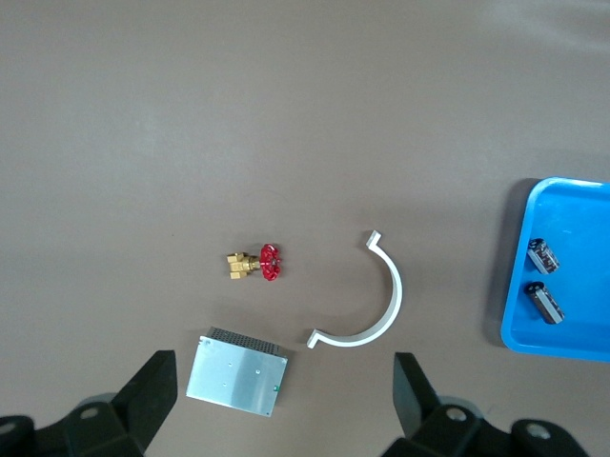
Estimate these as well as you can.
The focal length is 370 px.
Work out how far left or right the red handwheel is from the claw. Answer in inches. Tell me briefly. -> I'd say 1.7 in left.
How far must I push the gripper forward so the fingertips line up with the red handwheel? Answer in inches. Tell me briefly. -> About 13.8 in.
